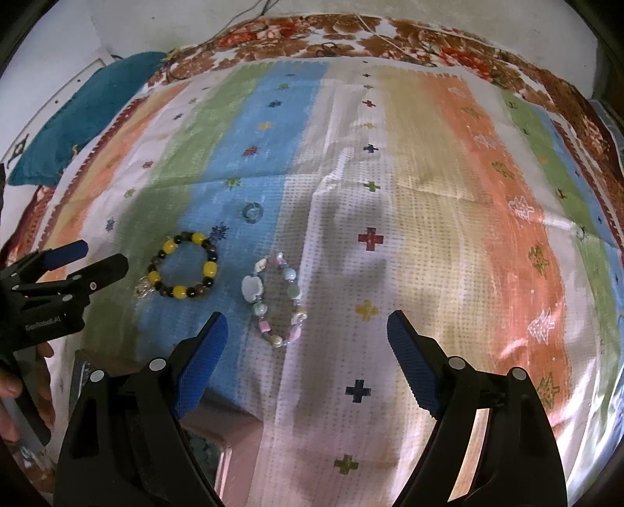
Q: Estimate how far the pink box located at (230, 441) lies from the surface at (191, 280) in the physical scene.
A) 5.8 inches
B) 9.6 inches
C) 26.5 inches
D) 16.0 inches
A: A) 5.8 inches
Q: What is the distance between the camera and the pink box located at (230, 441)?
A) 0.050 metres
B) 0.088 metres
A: B) 0.088 metres
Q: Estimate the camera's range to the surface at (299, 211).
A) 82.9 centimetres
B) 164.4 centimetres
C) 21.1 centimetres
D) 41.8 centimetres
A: C) 21.1 centimetres
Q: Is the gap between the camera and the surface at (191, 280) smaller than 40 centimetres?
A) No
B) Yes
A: B) Yes
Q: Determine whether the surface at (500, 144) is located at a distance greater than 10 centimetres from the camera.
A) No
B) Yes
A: B) Yes
